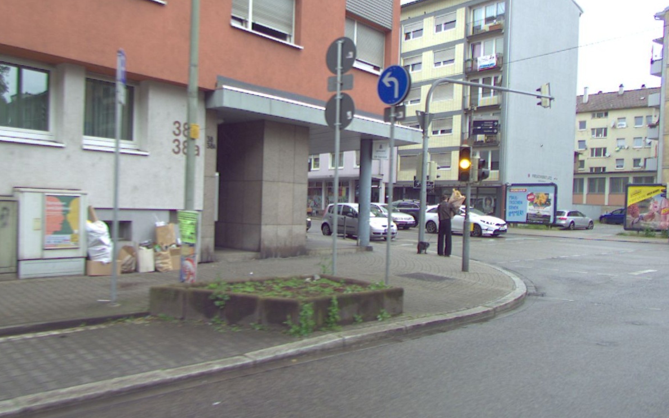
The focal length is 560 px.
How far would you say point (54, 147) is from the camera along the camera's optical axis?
358 inches

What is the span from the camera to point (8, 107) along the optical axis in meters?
9.06

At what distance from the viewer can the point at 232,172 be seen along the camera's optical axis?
1376 cm

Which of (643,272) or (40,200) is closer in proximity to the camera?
(40,200)

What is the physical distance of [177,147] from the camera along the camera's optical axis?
36.2 ft

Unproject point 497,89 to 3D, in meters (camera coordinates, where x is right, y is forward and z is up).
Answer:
(12.16, 44.22, 8.66)

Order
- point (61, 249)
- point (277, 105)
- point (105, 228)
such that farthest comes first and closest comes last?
point (277, 105) > point (105, 228) > point (61, 249)

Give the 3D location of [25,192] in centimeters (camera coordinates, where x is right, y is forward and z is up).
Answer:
(-497, 849, 26)

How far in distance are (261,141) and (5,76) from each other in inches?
224

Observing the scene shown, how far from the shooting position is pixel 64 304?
6710mm

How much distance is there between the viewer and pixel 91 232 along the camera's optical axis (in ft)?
30.6

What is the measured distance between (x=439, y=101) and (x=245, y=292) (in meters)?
43.1

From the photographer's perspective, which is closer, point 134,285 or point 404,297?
point 134,285

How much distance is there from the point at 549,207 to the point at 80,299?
126ft

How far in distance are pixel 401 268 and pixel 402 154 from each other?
38.2 meters

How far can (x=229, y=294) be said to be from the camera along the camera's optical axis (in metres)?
6.62

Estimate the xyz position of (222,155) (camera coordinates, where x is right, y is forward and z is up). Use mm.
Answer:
(-2862, 13989, 1318)

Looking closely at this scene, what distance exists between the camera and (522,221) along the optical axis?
4233 centimetres

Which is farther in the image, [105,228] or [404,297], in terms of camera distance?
[105,228]

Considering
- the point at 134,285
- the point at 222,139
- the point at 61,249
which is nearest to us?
the point at 134,285

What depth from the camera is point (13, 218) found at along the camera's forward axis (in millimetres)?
8329

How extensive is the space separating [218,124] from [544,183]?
3242 cm

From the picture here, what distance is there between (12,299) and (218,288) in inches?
109
